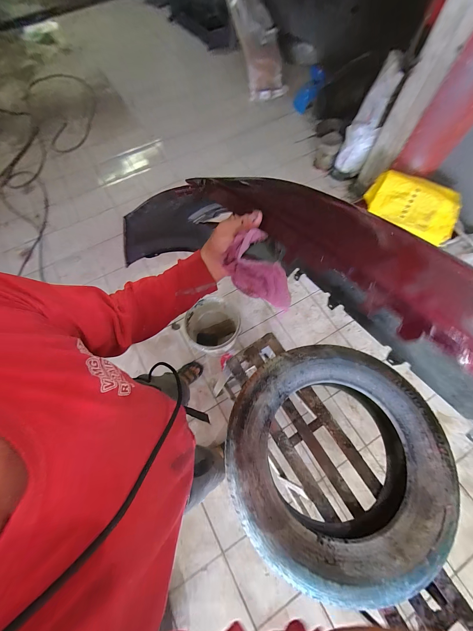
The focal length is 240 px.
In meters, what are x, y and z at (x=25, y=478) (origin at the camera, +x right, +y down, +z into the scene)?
(-0.147, 0.113, 0.165)

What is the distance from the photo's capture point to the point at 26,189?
71.51 inches

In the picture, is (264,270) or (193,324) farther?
(193,324)

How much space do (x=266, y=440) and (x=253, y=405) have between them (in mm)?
94

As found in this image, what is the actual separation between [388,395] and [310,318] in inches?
36.85

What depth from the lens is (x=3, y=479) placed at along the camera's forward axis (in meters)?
0.156

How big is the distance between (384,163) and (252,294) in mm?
1846

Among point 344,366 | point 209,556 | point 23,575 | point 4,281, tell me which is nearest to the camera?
point 23,575

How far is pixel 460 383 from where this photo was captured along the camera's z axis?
1.992ft

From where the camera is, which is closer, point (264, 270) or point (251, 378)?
point (264, 270)

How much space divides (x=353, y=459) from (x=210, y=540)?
918 millimetres

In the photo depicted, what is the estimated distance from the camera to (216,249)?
1.212 ft

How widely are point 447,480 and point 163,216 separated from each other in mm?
1027

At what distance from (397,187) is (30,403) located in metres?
1.875

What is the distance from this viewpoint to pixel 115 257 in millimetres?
1851

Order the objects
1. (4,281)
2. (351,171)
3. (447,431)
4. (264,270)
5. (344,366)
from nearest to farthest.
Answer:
(4,281)
(264,270)
(344,366)
(447,431)
(351,171)

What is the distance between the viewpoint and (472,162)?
1364mm

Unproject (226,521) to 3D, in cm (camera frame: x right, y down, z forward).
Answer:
(-5.2, 101.7, 116.7)

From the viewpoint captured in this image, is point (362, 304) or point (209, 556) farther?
point (209, 556)

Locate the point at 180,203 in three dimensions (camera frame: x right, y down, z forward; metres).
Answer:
(-0.174, -0.349, 0.737)

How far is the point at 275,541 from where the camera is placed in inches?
19.99

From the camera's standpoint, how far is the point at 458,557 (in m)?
1.010

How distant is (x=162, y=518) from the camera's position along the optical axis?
276mm
